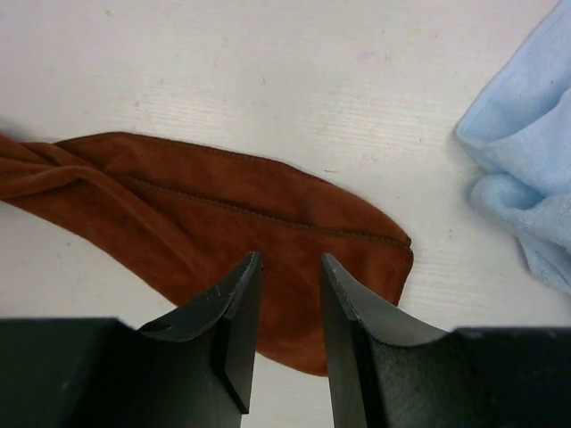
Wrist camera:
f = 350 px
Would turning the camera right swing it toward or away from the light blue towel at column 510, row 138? toward
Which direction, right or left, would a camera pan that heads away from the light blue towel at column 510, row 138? left
